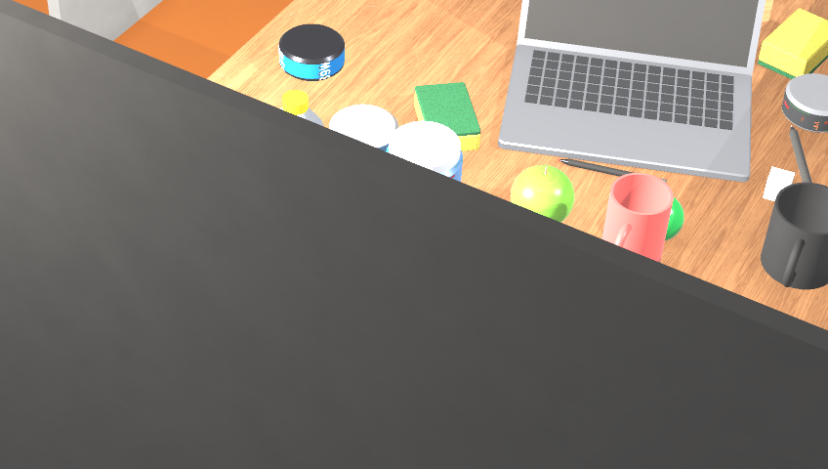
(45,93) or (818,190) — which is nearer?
(45,93)

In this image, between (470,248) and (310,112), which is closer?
(470,248)

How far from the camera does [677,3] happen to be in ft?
6.889

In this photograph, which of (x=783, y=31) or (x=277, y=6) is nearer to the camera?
(x=783, y=31)

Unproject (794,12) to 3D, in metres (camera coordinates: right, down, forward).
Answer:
(0.528, -0.308, 2.247)

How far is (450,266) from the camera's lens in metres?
1.348

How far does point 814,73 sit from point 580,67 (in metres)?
0.301

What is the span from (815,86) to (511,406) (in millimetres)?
850

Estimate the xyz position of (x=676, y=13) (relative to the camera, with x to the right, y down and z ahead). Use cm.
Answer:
(34.1, -28.7, 210.4)

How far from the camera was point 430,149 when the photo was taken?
1797 mm

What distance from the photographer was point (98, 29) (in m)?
3.516

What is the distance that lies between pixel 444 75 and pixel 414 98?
6.3cm

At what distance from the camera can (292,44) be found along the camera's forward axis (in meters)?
2.084

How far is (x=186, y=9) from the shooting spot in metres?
3.692

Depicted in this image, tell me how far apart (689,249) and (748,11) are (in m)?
0.383

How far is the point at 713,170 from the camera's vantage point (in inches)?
77.74

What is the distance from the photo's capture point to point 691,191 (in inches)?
77.30
